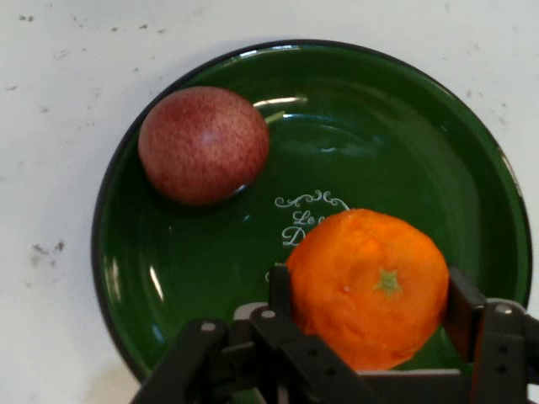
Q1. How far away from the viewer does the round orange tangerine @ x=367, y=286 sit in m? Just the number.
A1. 0.158

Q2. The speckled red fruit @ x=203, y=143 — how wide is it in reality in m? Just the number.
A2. 0.066

